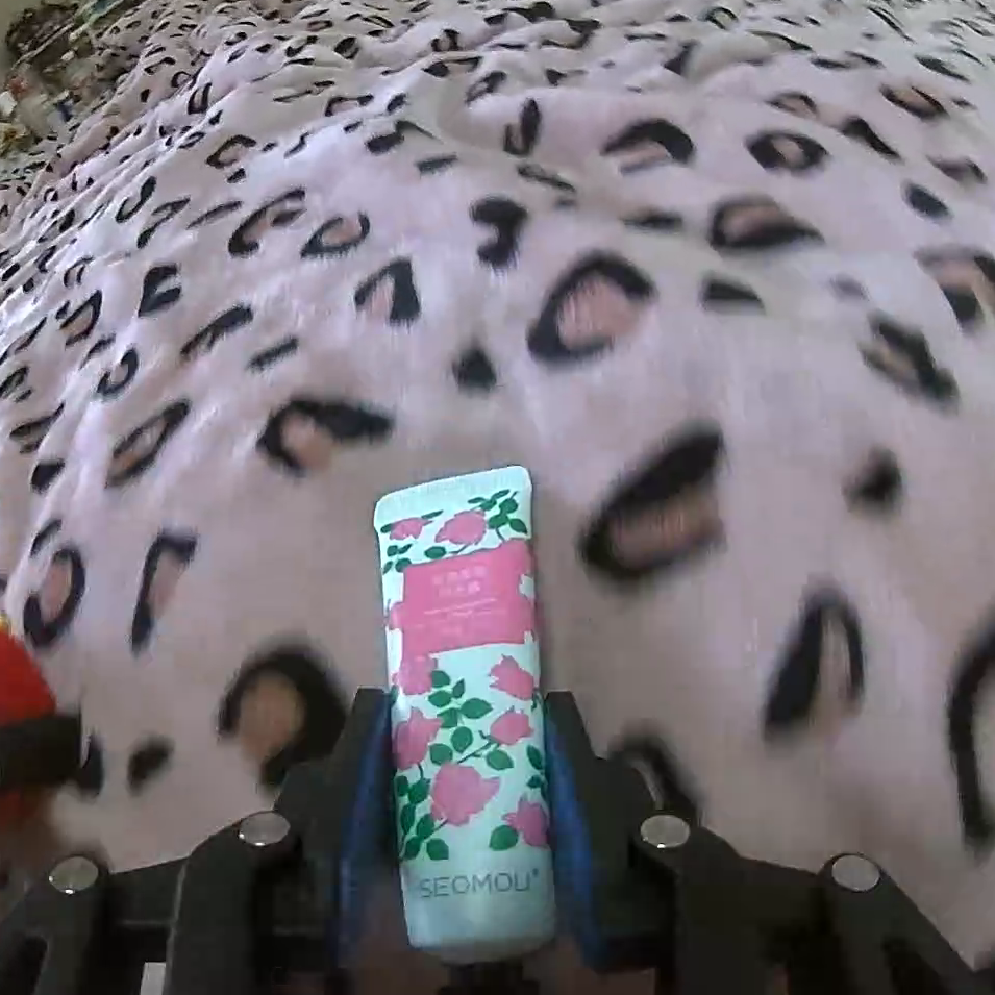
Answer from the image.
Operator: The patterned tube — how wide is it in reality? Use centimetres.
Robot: About 2.7 centimeters.
